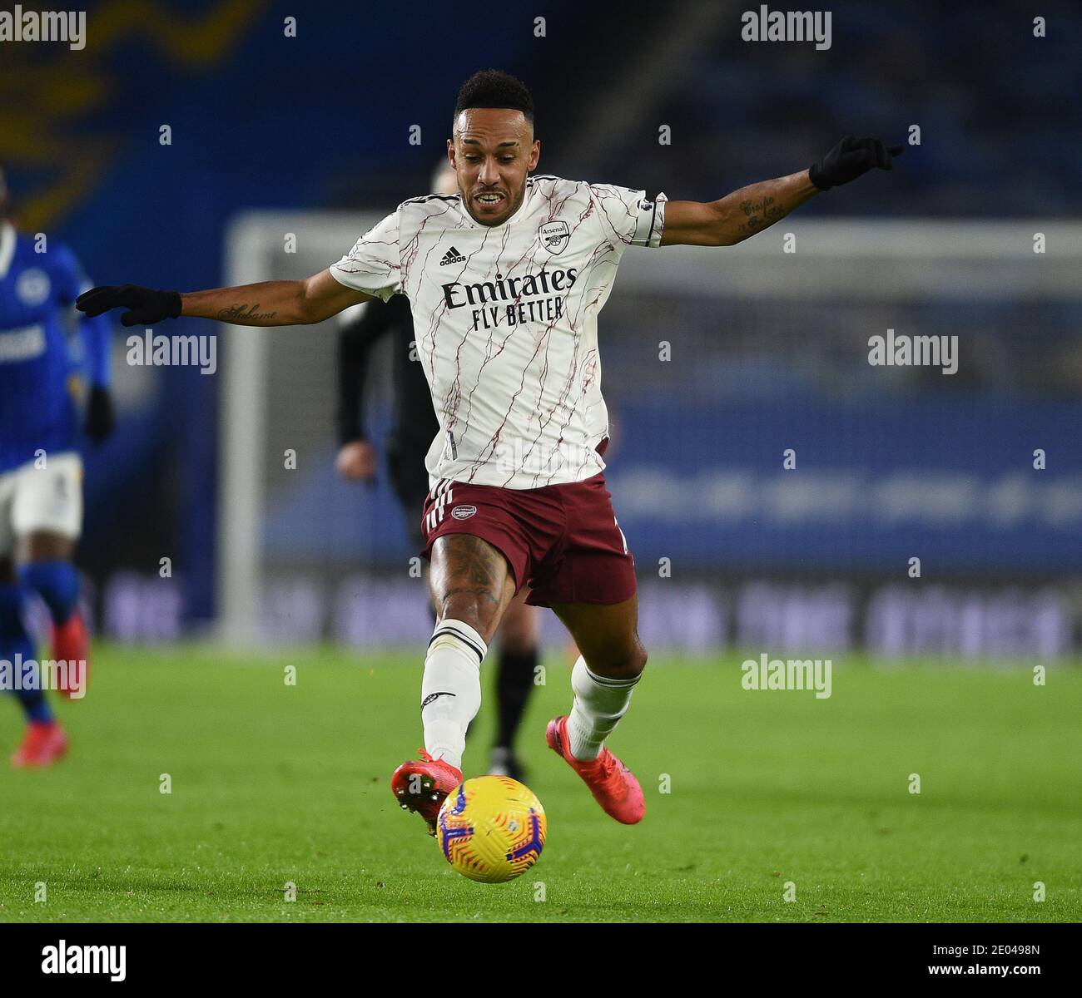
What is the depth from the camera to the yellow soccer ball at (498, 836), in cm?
852.3
